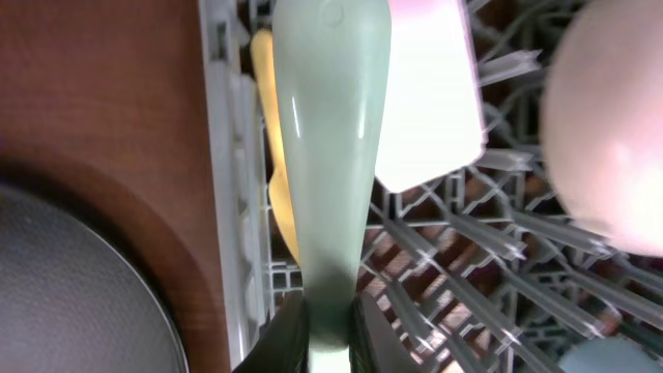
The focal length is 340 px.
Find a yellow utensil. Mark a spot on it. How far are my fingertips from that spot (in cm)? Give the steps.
Where the fingertips would meet: at (327, 309), depth ~ 9.5 cm
Yellow utensil: at (263, 41), depth ~ 21.8 cm
Forward = object depth - fingertip depth = 21.8 - 9.5 = 12.3 cm
Right of the fingertips ~ -4.2 cm
Down from the fingertips ~ -12.8 cm
Distance = sqrt(forward**2 + right**2 + down**2) = sqrt(12.3**2 + (-4.2)**2 + (-12.8)**2) = 18.2 cm
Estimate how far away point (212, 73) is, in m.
0.158
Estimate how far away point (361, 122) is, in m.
0.070
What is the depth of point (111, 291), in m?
0.271
